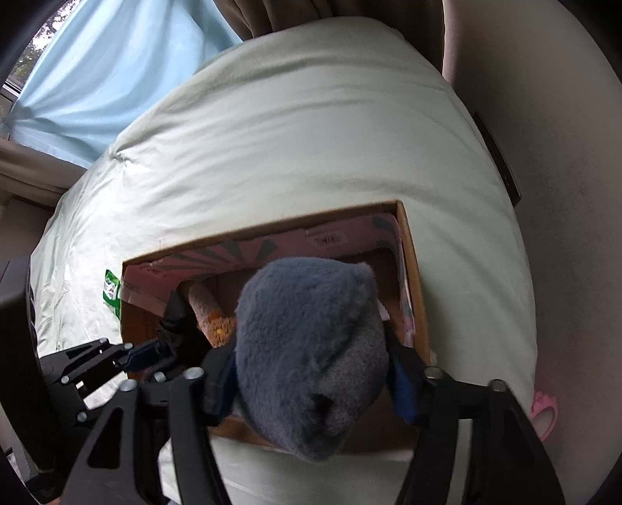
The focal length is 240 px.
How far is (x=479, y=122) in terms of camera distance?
15.35 inches

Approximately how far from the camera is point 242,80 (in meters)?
0.35

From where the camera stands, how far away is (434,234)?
8.63 inches

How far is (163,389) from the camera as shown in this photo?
0.217 ft

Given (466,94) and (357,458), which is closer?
(357,458)

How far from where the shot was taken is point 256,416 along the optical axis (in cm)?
7.8

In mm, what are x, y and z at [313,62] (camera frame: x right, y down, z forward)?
(2, -353, 311)

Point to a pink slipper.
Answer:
[544,412]

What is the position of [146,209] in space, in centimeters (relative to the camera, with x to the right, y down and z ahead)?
(-31.8, -10.3, 37.1)

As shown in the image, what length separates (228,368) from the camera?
82mm

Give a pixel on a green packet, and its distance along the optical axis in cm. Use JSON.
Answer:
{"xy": [111, 291], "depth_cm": 32.3}

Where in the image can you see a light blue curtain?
(117, 78)

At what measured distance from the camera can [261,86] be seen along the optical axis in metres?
0.34

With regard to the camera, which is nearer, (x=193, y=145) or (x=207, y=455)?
(x=207, y=455)

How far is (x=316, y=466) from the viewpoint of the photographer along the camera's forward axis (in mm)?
199

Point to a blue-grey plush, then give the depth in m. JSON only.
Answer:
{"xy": [311, 342], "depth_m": 0.078}

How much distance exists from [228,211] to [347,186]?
158 millimetres

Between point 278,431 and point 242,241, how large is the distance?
0.15 m

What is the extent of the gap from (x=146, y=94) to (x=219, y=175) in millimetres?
773

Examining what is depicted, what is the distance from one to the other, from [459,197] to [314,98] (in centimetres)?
24.7

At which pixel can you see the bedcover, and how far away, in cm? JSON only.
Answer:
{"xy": [311, 136], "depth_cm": 28.5}

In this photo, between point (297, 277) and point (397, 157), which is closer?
point (297, 277)

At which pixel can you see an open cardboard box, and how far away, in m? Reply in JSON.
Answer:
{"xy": [272, 225], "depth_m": 0.172}
